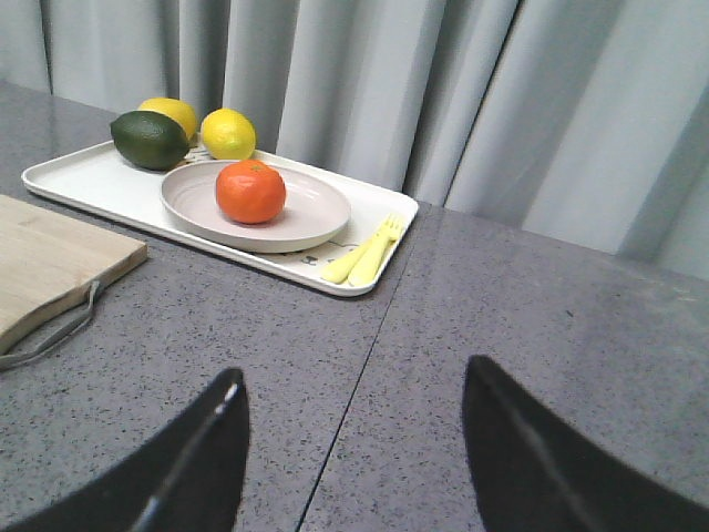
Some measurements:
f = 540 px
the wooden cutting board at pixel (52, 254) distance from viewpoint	44.0 centimeters
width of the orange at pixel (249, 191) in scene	7.0 centimeters
